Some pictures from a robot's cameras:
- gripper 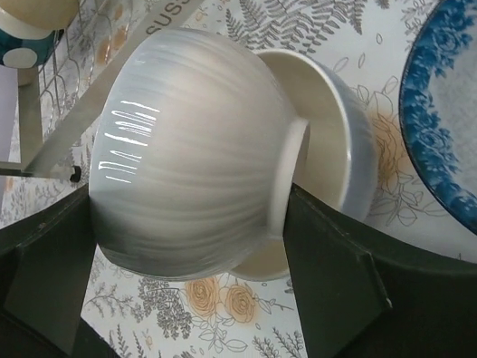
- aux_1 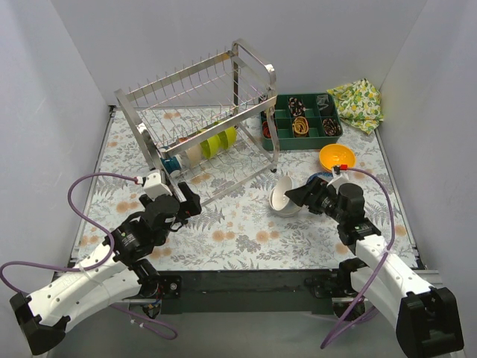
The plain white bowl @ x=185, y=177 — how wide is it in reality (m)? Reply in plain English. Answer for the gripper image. That'd be about 0.068 m.
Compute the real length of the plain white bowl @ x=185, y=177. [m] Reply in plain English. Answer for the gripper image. 0.099 m end to end.
